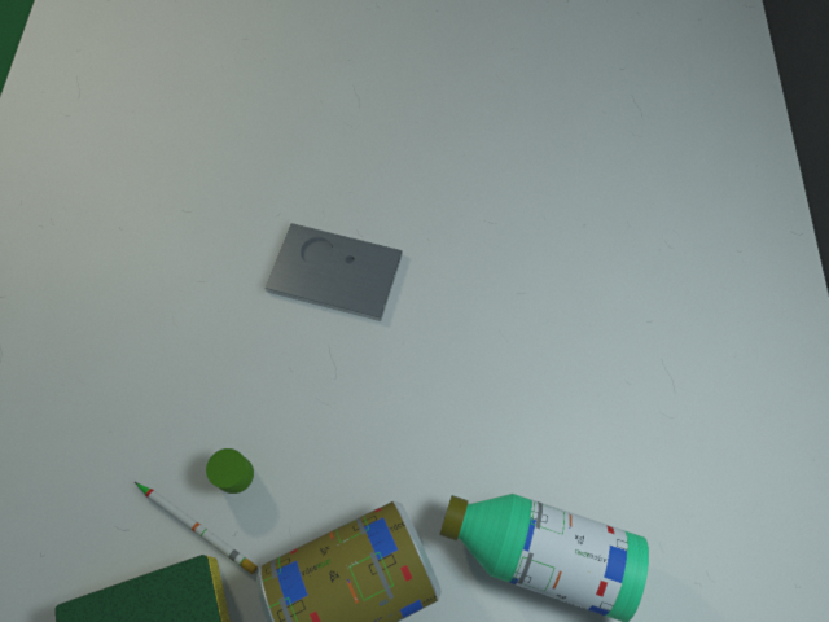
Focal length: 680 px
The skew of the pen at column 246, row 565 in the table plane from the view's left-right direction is 33°.
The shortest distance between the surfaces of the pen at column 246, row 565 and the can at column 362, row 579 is 0.7 inches.
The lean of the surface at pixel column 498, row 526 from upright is 58°.
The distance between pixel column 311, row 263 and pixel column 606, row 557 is 13.4 inches.
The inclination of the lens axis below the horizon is 67°.
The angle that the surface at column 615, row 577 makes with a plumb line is 77°.
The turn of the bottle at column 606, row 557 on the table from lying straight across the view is 18°.
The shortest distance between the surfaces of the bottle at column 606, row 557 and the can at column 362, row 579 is 0.6 inches.
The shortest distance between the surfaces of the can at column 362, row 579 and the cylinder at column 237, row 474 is 2.5 inches.
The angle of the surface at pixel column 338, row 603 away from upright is 74°.
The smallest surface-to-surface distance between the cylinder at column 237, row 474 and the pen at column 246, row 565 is 1.1 inches.
